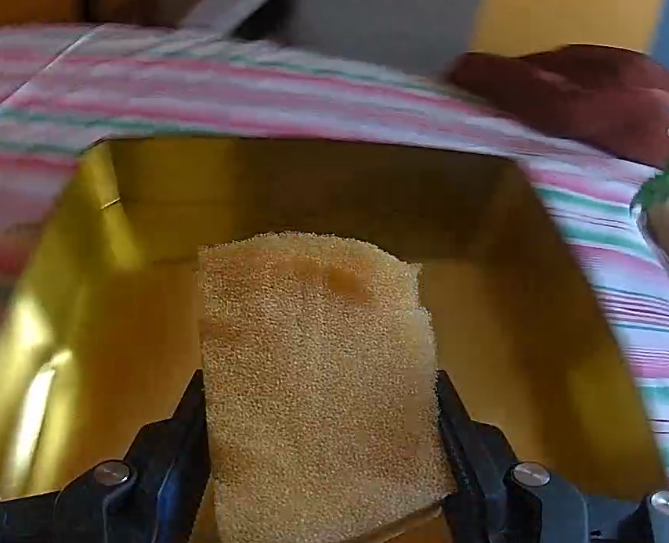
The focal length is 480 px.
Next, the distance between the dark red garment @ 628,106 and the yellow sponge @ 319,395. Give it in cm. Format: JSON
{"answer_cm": 44.4}
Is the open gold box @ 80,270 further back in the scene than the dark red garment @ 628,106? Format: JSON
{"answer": false}
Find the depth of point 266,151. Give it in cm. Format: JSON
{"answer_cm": 26.3}
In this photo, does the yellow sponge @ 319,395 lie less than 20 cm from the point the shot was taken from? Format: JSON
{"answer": true}
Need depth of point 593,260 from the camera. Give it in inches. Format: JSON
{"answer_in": 12.5}
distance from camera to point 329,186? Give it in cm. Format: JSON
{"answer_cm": 27.9}
